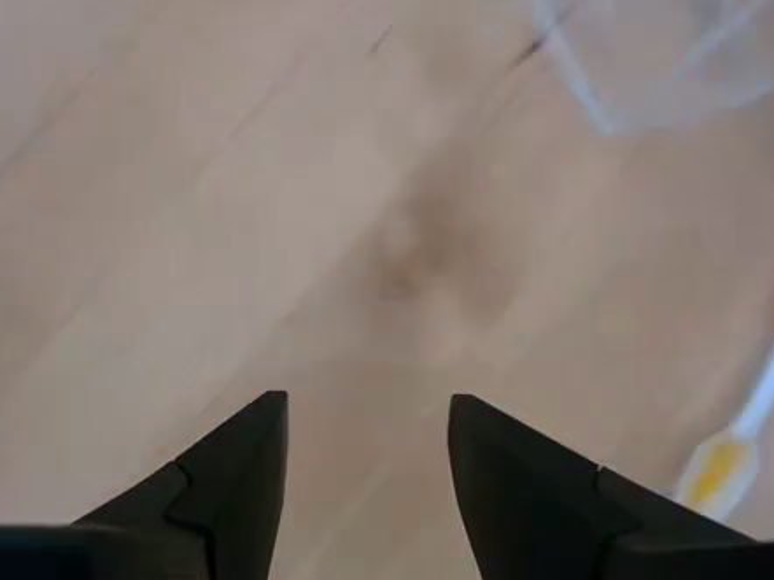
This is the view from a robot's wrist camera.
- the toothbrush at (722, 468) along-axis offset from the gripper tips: 0.04 m
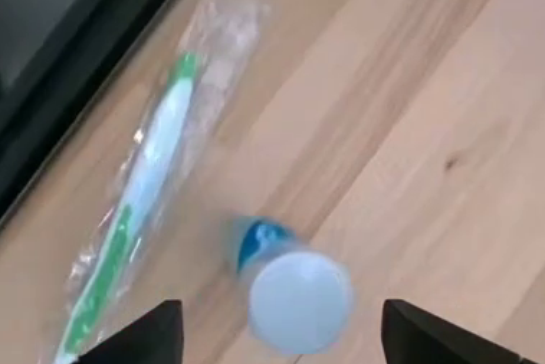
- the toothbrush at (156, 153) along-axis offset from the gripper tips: 0.08 m
